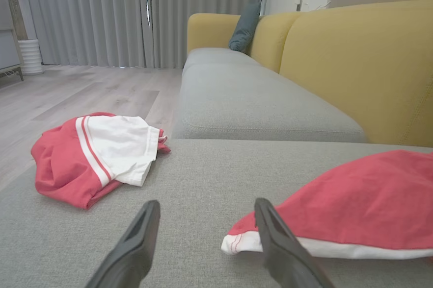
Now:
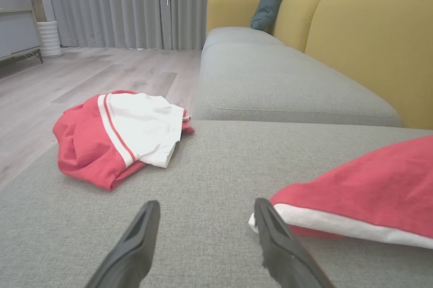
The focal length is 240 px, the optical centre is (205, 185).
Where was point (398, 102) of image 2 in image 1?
[363, 118]
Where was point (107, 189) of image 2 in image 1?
[83, 208]
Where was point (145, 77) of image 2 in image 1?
[127, 95]
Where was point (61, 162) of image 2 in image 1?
[38, 183]
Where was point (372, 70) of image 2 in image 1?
[339, 89]
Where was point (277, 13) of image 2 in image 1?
[253, 35]
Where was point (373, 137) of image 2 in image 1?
[336, 153]
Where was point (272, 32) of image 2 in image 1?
[249, 53]
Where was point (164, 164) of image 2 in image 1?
[140, 183]
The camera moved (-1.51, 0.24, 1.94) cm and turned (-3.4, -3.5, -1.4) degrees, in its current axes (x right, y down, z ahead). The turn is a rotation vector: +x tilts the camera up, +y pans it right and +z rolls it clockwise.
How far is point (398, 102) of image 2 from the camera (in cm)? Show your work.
Match in image 1: (363, 118)
Lens distortion: too large to triangulate
Estimated depth ≈ 68.2 cm
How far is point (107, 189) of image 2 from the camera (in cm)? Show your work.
Match in image 1: (83, 208)
Lens distortion: small
With the camera's turn undone = (83, 208) rotated by (3.4, 3.5, 1.4) degrees = (101, 191)
Parallax in x = 101 - 107 = -6 px, too small to triangulate
Estimated depth ≈ 26.1 cm
